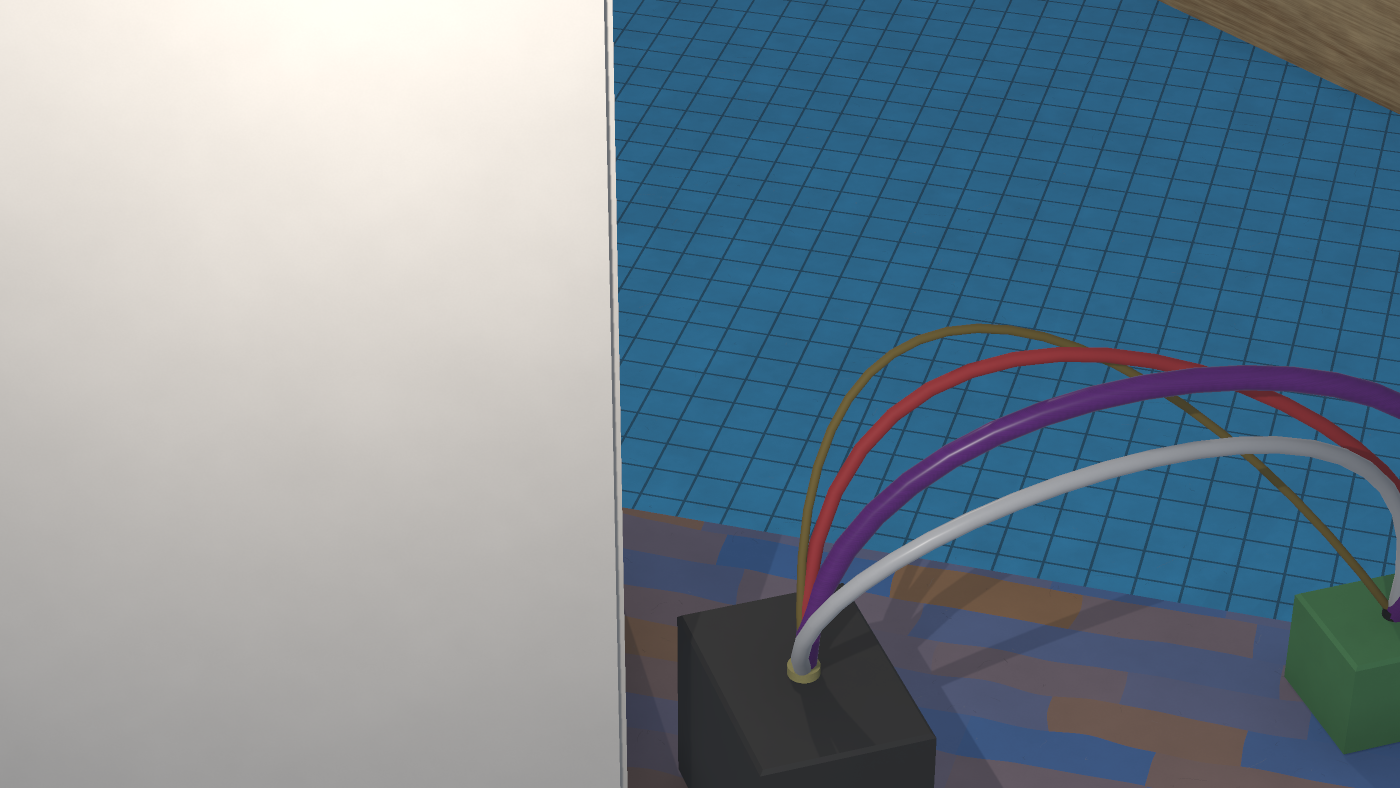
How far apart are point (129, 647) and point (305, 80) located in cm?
29.2

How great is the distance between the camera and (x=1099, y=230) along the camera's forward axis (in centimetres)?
379.4

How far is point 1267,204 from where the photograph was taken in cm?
384.5

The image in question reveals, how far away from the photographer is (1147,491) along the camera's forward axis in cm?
334.7

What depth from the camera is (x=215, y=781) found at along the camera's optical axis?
1.42 meters

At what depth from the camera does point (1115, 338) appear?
3596 millimetres

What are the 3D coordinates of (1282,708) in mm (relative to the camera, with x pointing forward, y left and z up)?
(1675, -310, -167)

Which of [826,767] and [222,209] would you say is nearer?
[222,209]

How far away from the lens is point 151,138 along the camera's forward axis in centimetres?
123.6

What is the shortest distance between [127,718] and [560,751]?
194 mm

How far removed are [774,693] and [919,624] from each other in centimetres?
22.9

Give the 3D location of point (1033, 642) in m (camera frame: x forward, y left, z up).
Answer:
(1.722, -0.182, -0.136)

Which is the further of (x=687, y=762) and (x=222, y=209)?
(x=687, y=762)

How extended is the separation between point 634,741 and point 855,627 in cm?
15.6

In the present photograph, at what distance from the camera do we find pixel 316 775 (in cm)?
142.3

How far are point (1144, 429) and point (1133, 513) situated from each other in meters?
0.16

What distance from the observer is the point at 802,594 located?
152.4cm

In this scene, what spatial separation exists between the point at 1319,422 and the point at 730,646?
310mm

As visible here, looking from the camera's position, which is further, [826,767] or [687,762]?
[687,762]

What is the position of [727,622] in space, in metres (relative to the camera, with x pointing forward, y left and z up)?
(1.570, -0.014, -0.114)

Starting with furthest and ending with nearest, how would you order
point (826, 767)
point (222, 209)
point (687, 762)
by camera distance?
point (687, 762) → point (826, 767) → point (222, 209)

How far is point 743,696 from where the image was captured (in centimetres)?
152.2

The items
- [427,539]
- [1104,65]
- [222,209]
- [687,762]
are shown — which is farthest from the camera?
[1104,65]
